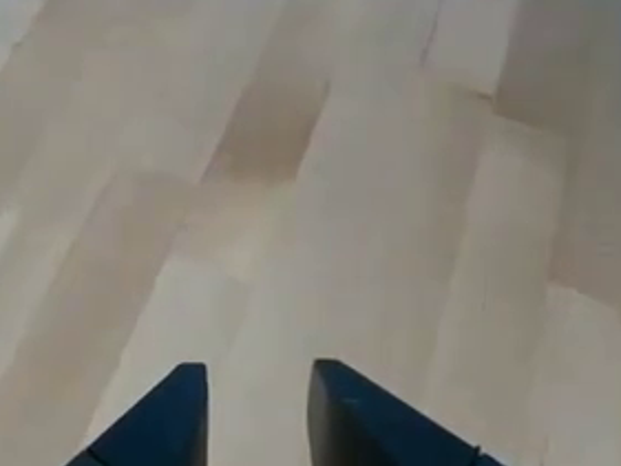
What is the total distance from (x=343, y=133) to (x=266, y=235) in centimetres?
8.5

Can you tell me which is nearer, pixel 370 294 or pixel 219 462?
pixel 219 462

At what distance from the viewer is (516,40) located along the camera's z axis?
19.12 inches

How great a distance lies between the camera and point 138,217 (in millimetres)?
375

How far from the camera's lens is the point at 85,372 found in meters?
0.324

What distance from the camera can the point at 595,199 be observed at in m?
0.425

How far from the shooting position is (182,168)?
0.396m

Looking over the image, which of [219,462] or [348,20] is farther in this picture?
[348,20]

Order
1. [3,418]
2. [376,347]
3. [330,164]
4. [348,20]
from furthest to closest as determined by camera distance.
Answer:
[348,20]
[330,164]
[376,347]
[3,418]

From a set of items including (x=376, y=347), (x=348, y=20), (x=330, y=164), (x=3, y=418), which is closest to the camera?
(x=3, y=418)

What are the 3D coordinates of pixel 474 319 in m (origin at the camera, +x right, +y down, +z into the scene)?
(0.080, 0.043, 0.372)

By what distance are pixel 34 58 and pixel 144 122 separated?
0.086 meters

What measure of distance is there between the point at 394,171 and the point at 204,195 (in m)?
0.108

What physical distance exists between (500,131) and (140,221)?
217 millimetres

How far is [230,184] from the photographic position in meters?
0.395

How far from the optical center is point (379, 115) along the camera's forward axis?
437mm

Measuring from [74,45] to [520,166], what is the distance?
27.5 centimetres

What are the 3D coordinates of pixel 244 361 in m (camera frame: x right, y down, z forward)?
(-0.033, 0.061, 0.341)

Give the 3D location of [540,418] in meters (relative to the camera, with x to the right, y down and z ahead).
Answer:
(0.105, 0.087, 0.349)

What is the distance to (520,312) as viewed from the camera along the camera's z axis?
37.9cm

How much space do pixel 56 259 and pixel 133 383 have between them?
0.262 feet

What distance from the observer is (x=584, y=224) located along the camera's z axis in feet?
1.360

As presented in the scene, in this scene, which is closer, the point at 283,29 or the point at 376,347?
the point at 376,347
